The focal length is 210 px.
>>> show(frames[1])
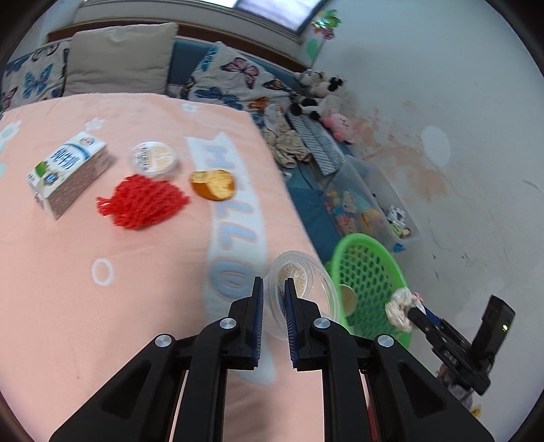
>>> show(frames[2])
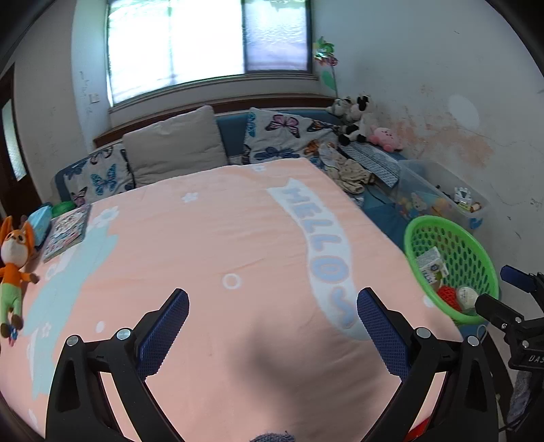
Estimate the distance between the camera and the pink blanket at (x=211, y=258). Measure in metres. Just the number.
0.325
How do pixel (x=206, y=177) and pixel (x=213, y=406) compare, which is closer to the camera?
pixel (x=213, y=406)
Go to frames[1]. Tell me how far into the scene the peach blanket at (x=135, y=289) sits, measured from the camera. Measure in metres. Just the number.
0.166
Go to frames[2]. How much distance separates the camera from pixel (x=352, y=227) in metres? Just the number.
0.371
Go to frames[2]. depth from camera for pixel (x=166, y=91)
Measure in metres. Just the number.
1.398
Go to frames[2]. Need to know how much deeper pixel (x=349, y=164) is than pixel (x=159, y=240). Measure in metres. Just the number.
0.728
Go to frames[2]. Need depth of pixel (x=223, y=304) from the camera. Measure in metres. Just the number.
0.261
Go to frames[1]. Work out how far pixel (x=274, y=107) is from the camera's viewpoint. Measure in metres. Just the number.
0.999
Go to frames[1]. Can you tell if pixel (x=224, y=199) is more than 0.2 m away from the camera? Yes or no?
yes
